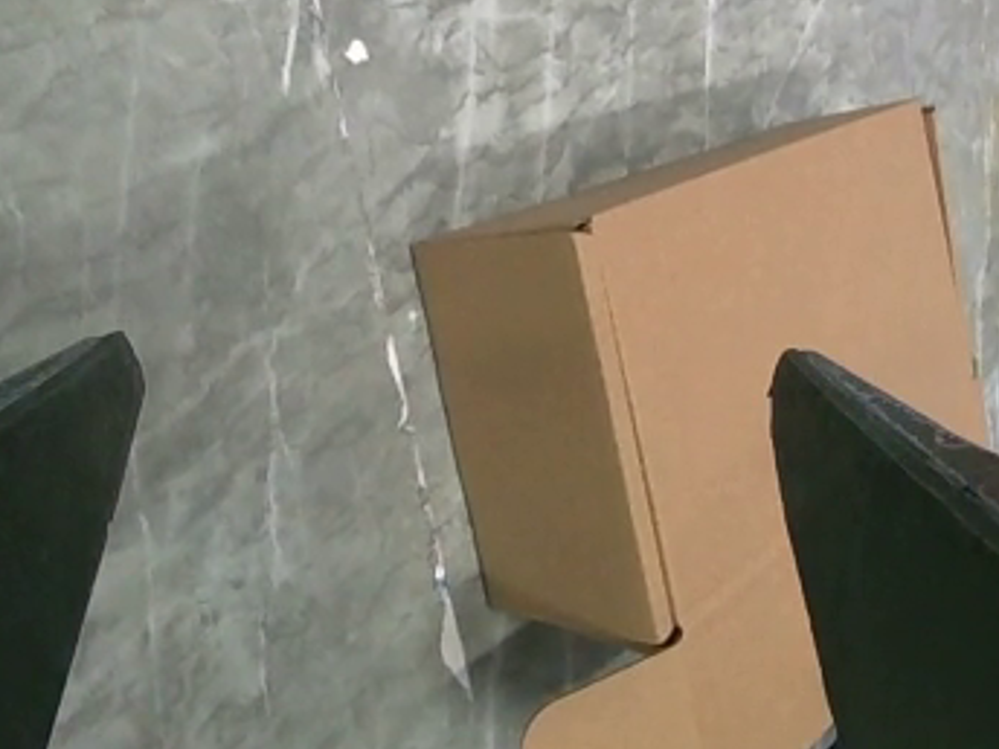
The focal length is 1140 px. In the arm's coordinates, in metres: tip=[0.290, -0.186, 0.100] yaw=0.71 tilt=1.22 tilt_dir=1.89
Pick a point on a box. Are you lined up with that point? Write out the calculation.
Box: at (617, 320)
Spot straight below the gripper: (115, 381)
Offset right in the picture ~ 0.083 m
Offset up in the picture ~ 0.015 m
Picture right, in the arm's axes = (cos(yaw), sin(yaw)) = (cos(0.71), sin(0.71)) = (0.758, 0.652)
Picture up, in the arm's axes = (-sin(yaw), cos(yaw)) = (-0.652, 0.758)
Move = offset right * picture right + offset up * picture up = 0.083 * (0.758, 0.652) + 0.015 * (-0.652, 0.758) = (0.053, 0.065) m
Goal = tip + move = (0.290, -0.186) + (0.053, 0.065) = (0.343, -0.121) m
Length of the move = sqrt(0.053**2 + 0.065**2) = 0.084 m
Lined up (within 0.02 m)? 0.084 >= 0.02, so no
